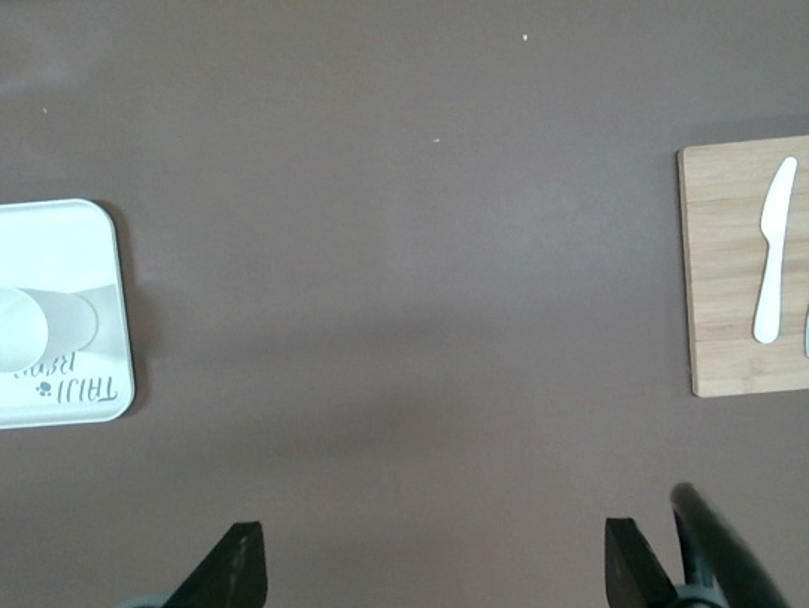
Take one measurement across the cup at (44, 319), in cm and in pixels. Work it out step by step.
Real size ≈ 6.1 cm
Endpoints: (44, 292), (44, 360)
Size in pixels = 360 - 292 = 68 px
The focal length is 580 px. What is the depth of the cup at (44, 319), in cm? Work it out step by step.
Distance = focal length · real size / size in pixels = 580 · 6.1 / 68 = 52.0 cm
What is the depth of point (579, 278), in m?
0.558
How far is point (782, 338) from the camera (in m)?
0.544
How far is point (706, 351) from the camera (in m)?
0.548
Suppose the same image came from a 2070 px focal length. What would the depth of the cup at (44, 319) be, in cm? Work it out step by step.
Distance = focal length · real size / size in pixels = 2070 · 6.1 / 68 = 185.7 cm
